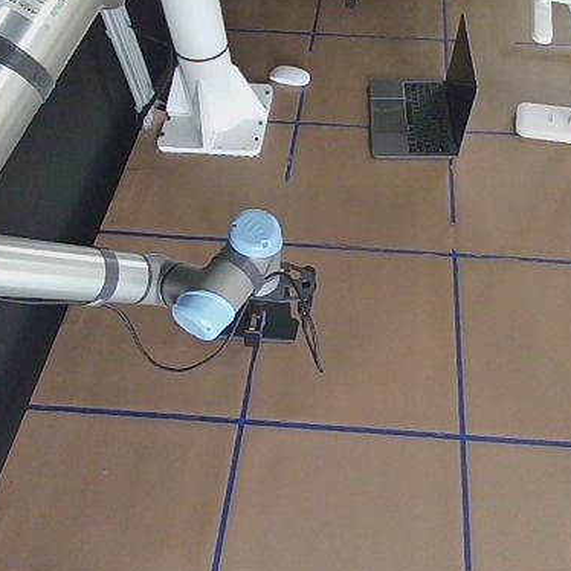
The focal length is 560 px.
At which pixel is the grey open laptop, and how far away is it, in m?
(419, 119), 1.474 m
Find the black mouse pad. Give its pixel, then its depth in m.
(263, 321), 0.993 m
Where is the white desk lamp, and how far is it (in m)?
(541, 121), 1.454 m
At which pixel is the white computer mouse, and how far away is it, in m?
(290, 75), 1.561 m
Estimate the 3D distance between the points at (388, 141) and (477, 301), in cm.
49.4
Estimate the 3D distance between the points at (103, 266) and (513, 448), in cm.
74.0
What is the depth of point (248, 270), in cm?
80.5
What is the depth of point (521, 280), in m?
1.200
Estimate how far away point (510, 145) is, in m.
1.443
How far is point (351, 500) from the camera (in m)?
0.948
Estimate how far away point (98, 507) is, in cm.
94.1
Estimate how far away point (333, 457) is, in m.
0.985
